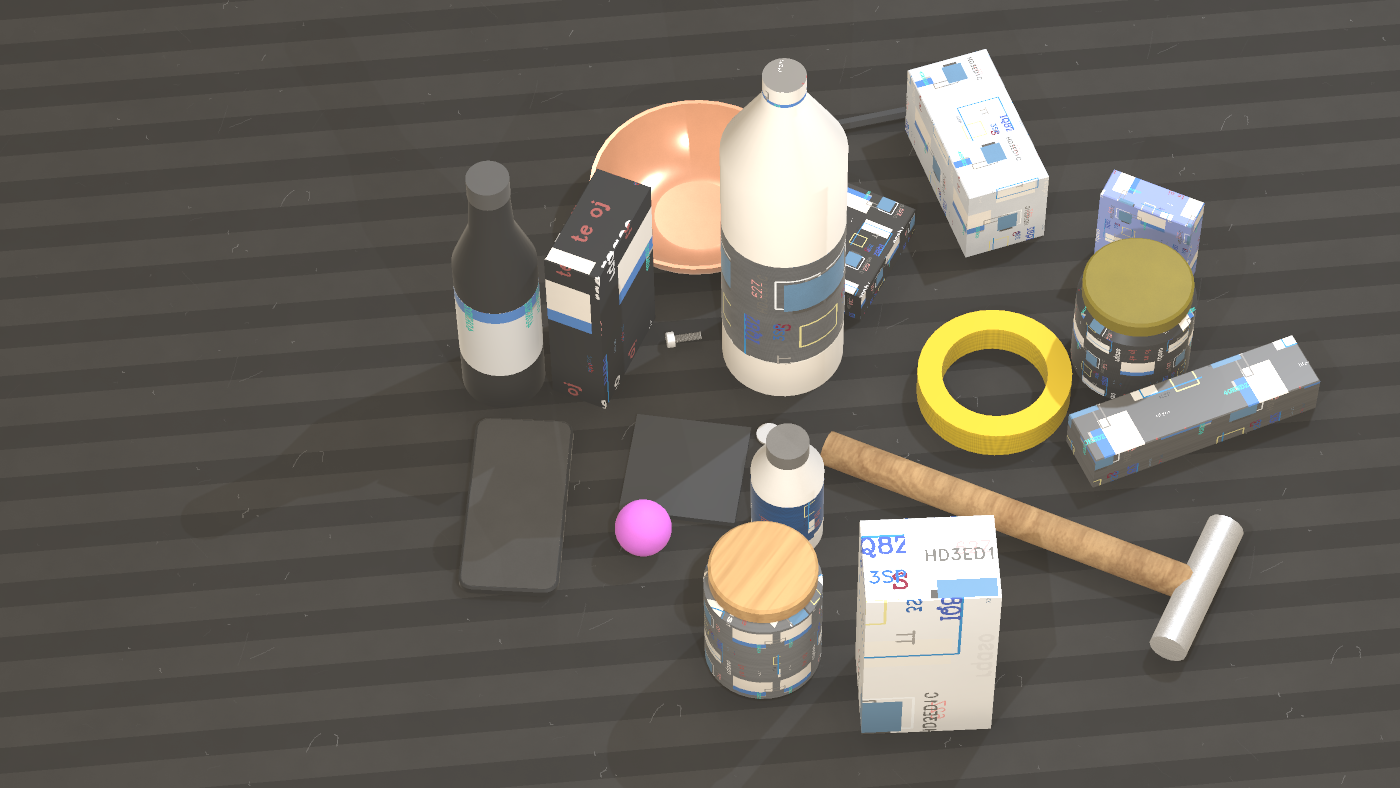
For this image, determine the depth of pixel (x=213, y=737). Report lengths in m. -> 2.96
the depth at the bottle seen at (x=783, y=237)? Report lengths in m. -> 2.96
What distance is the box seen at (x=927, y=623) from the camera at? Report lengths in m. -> 2.84
